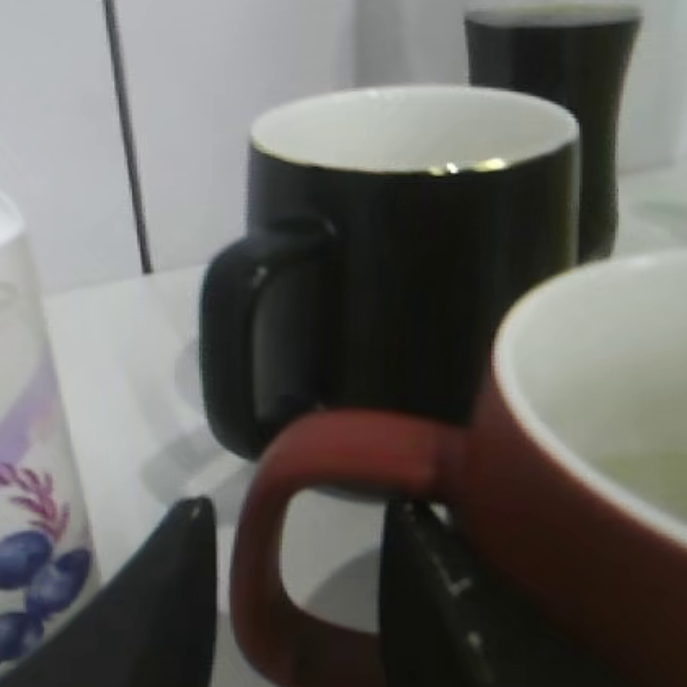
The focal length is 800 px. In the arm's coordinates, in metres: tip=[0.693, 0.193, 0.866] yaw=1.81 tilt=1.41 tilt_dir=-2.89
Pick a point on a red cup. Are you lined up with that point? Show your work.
Red cup: at (640, 516)
Spot straight below the gripper: (297, 576)
Offset right in the image ~ 0.034 m
Offset up in the image ~ -0.024 m (measured parallel to the ground, though from here the point appears above the landing spot)
Image right, in the arm's axes = (cos(yaw), sin(yaw)) = (cos(1.81), sin(1.81)) = (-0.237, 0.972)
Image up, in the arm's axes = (-sin(yaw), cos(yaw)) = (-0.972, -0.237)
Move = offset right * image right + offset up * image up = 0.034 * (-0.237, 0.972) + (-0.024) * (-0.972, -0.237) = (0.015, 0.039) m
Target = tip + move = (0.693, 0.193) + (0.015, 0.039) = (0.708, 0.232) m
Length of the move = sqrt(0.015**2 + 0.039**2) = 0.042 m
Lined up (within 0.02 m)? 0.042 >= 0.02, so no
